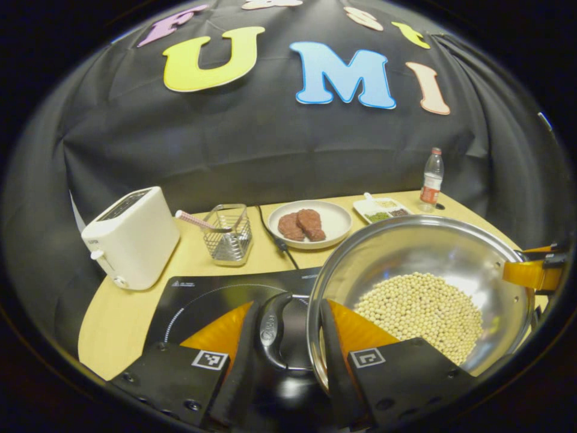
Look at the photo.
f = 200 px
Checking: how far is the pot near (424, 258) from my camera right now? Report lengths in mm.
211

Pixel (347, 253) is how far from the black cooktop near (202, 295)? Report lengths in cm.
21.2

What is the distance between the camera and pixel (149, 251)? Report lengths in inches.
12.9

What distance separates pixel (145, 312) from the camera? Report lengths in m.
0.250

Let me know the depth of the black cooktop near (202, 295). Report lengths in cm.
23.8

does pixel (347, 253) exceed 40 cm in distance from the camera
No.

